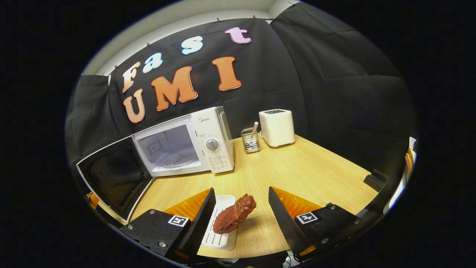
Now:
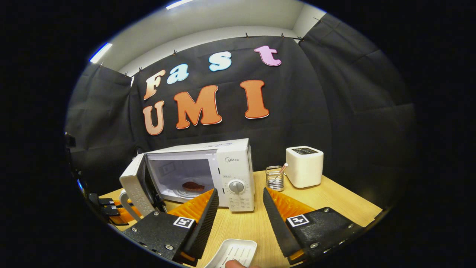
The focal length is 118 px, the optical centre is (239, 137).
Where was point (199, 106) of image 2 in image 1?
[175, 86]
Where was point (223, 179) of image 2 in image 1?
[200, 139]
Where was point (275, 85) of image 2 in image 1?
[246, 59]
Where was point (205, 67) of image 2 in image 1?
[177, 52]
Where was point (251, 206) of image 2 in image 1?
[229, 164]
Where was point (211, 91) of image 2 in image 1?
[185, 72]
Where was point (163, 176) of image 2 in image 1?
[152, 155]
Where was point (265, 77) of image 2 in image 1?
[235, 54]
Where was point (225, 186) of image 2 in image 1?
[203, 146]
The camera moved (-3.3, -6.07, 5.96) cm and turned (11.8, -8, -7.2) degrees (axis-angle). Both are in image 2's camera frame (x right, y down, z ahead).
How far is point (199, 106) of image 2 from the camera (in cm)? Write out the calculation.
Match in image 1: (175, 86)
Lens distortion: too large to triangulate
Estimated depth ≈ 74.2 cm
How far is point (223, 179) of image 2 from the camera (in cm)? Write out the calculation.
Match in image 1: (200, 139)
Lens distortion: too large to triangulate
Estimated depth ≈ 29.7 cm
